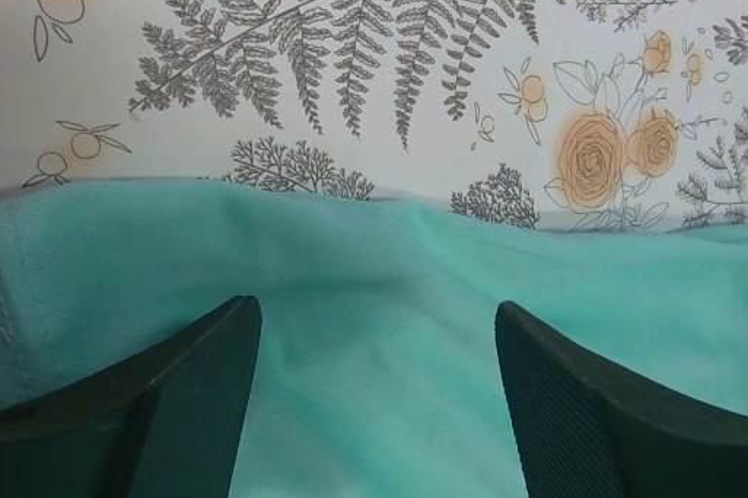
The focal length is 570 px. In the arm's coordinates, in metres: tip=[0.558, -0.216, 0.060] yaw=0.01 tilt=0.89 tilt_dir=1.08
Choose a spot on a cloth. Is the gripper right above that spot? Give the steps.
Cloth: pixel (360, 252)
Going straight down, the gripper lands at: (329, 292)
Error right in the image ≈ 0.008 m
Error up in the image ≈ 0.012 m
Image right, in the arm's axes = (cos(yaw), sin(yaw)) = (cos(0.01), sin(0.01)) = (1.000, 0.010)
Image up, in the arm's axes = (-sin(yaw), cos(yaw)) = (-0.010, 1.000)
Move = error right · image right + error up · image up = 0.008 · (1.000, 0.010) + 0.012 · (-0.010, 1.000) = (0.008, 0.012) m
Goal = tip + move = (0.558, -0.216) + (0.008, 0.012) = (0.566, -0.204) m
Length of the move = √(0.008² + 0.012²) = 0.014 m
Lined up (within 0.02 m)? 0.014 < 0.02, so yes
